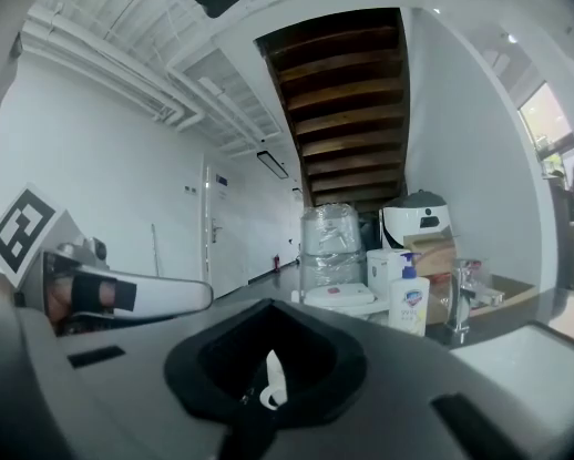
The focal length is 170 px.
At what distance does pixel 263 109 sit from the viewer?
193.3cm

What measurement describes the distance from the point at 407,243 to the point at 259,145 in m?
2.358

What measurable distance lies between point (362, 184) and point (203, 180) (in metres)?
2.137

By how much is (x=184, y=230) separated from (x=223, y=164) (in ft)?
4.172

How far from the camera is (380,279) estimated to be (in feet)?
3.036

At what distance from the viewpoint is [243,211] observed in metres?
2.890

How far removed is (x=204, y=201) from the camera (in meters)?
2.075

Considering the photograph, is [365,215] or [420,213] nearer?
[420,213]

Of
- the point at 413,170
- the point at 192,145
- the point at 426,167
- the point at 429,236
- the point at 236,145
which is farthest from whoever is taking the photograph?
the point at 236,145

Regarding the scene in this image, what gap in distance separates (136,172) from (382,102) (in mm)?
2553

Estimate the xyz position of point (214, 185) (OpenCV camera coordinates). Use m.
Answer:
(-1.060, -0.644, 2.265)

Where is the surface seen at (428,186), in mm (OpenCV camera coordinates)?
(1476, -428, 1428)

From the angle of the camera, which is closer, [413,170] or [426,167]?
[426,167]

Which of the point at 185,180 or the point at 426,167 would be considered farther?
the point at 185,180

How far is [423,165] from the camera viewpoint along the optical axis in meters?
1.432

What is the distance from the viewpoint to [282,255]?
169.48 inches

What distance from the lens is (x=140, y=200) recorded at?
1275mm

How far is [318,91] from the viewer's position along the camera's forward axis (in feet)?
4.291

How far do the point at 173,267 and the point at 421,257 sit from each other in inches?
85.81

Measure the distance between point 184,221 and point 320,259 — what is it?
1582 mm

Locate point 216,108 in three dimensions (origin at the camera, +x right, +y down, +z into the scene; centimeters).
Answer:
(-76.8, -134.5, 149.3)

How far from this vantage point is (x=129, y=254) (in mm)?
1149

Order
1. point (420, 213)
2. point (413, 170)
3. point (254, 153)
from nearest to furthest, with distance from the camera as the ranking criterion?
point (420, 213), point (413, 170), point (254, 153)
